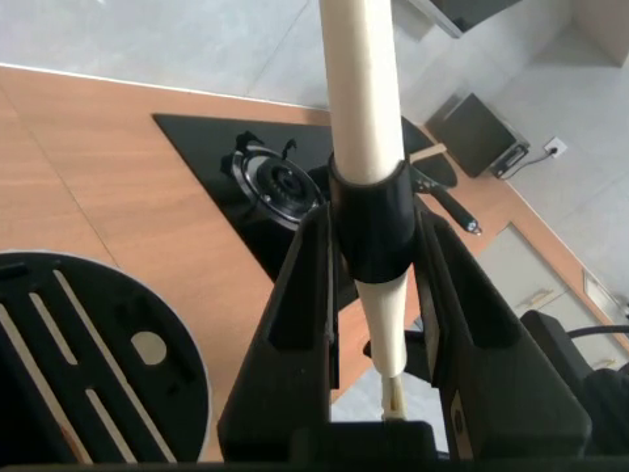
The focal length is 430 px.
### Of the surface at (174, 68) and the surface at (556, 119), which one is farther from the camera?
It's the surface at (556, 119).

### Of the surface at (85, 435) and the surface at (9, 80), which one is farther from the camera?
It's the surface at (9, 80).

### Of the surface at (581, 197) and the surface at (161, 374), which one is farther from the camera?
It's the surface at (581, 197).

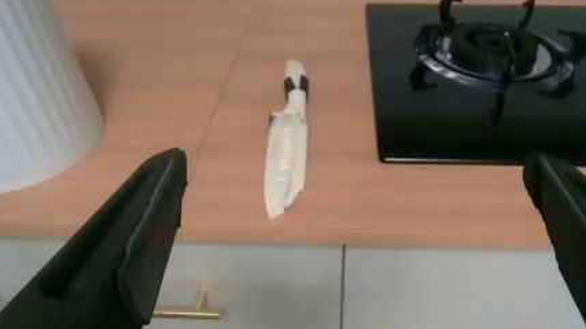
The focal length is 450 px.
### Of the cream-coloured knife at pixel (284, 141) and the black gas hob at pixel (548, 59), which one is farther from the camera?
It's the black gas hob.

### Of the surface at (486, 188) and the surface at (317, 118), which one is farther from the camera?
It's the surface at (317, 118).

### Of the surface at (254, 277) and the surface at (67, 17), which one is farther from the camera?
It's the surface at (67, 17).

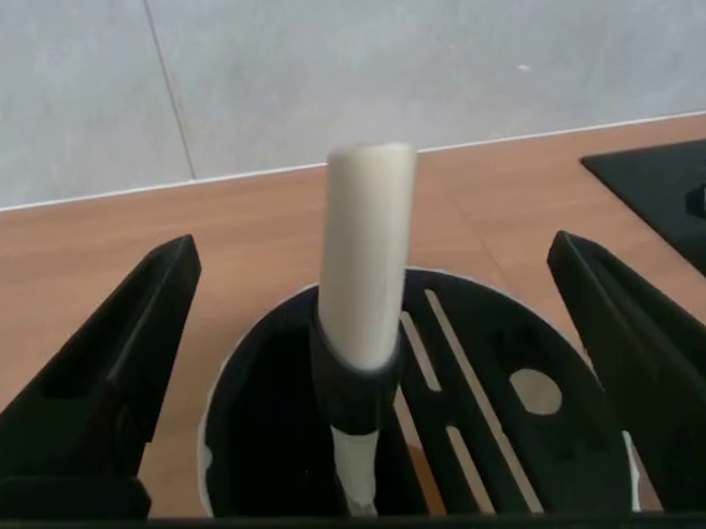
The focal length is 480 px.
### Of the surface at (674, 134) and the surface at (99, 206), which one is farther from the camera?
It's the surface at (674, 134).

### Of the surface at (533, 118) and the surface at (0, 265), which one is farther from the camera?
It's the surface at (533, 118).

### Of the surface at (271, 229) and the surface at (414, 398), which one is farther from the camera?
It's the surface at (271, 229).

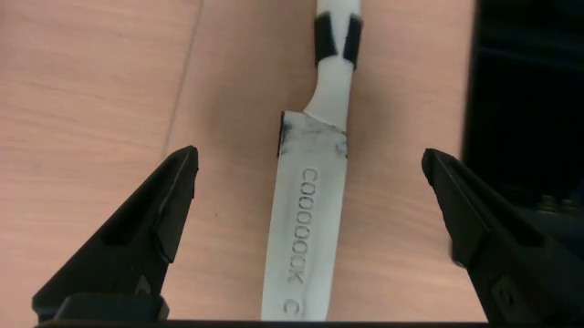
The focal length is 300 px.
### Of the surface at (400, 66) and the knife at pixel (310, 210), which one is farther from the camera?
It's the surface at (400, 66).

